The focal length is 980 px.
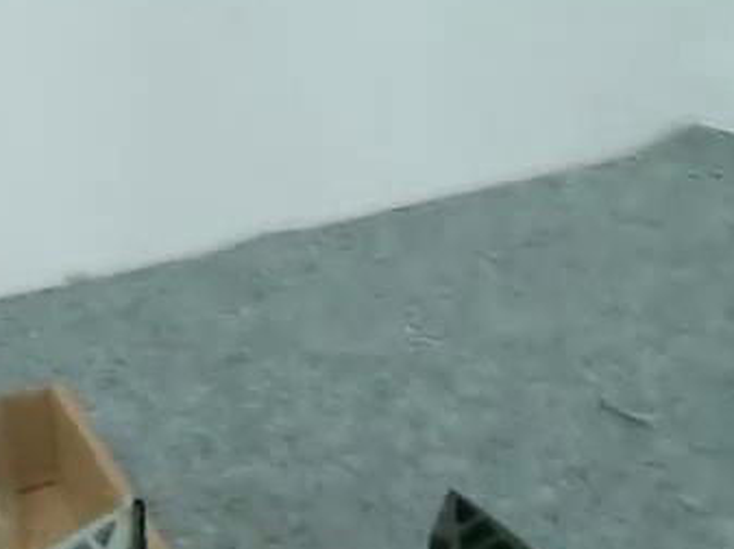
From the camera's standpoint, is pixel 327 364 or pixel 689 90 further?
pixel 689 90

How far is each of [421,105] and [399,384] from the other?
232 millimetres

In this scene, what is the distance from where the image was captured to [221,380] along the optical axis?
1.624 ft

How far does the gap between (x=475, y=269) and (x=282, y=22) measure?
0.188 m

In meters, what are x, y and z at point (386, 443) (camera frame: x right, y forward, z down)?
(0.010, 0.473, 0.081)

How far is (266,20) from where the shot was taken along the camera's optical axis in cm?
57.2

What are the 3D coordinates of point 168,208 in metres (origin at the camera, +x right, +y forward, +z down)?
(-0.120, 0.594, -0.041)

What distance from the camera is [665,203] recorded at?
0.712 meters

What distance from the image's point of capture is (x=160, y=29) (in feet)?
1.756

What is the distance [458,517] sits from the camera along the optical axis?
123 mm

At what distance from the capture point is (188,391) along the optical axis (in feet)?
1.585

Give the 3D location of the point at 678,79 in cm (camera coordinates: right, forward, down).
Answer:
(23.6, 80.8, -14.8)

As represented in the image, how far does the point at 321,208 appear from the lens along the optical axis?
66.6 cm

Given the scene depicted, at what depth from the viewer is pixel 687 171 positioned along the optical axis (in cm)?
75.5

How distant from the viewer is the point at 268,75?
0.591 metres

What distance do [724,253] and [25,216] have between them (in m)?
0.437

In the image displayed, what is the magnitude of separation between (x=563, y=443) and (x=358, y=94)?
10.39 inches

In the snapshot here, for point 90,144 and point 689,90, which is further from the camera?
point 689,90

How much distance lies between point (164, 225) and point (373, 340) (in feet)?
0.501

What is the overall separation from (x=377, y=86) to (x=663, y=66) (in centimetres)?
26.2

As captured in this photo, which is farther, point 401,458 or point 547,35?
point 547,35
